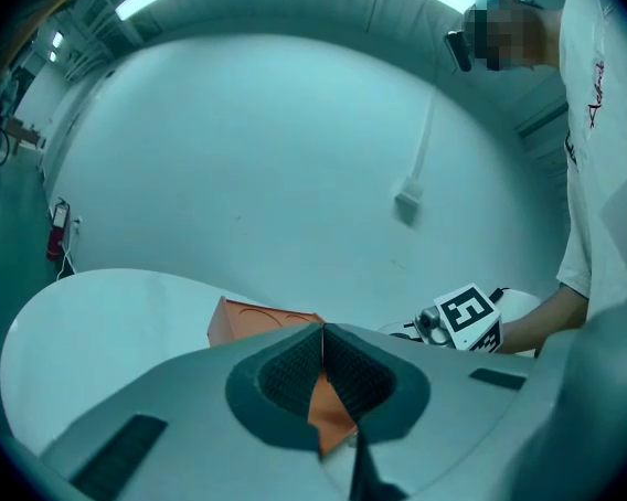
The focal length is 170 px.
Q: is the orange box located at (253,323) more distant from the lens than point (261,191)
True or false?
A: False.
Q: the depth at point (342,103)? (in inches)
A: 23.0 inches.
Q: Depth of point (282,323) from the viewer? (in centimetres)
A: 31.1 centimetres.
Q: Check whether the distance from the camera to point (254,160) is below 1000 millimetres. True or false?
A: True.
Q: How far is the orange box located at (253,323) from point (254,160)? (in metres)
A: 0.568 metres.
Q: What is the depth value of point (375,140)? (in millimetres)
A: 579 millimetres.
